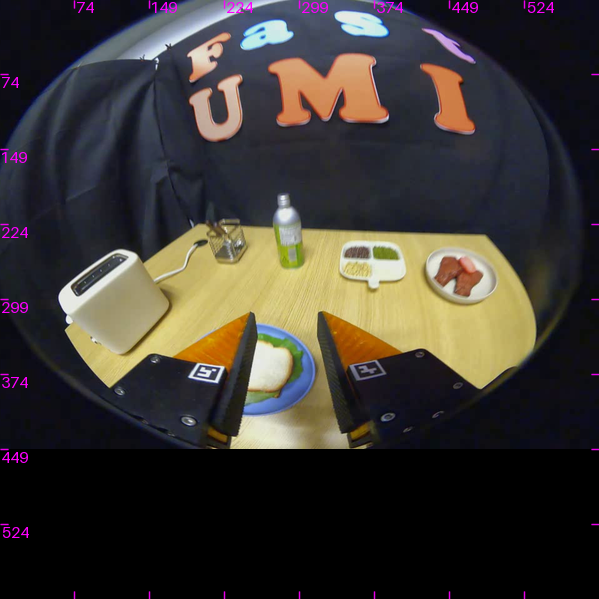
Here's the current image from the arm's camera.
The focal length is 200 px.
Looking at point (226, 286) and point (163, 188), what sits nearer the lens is point (226, 286).
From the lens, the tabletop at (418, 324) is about 28.2 cm away.
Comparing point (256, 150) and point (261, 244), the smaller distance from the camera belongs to point (261, 244).
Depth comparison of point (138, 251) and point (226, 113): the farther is point (138, 251).
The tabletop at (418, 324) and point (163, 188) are 122.1 cm apart.
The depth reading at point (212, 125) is 75.3 cm.
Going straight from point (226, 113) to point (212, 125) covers 10.7 cm.
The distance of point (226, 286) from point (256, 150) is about 58.0 cm.
